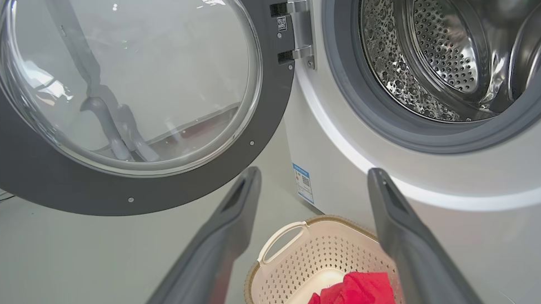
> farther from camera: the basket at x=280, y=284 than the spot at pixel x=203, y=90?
yes
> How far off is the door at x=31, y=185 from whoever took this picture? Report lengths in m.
Close to 0.337m.
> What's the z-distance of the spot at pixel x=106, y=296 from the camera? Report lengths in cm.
It's 61.1cm away.
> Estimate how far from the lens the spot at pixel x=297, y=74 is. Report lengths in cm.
Looks like 49.7cm.
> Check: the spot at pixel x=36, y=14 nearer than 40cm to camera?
yes
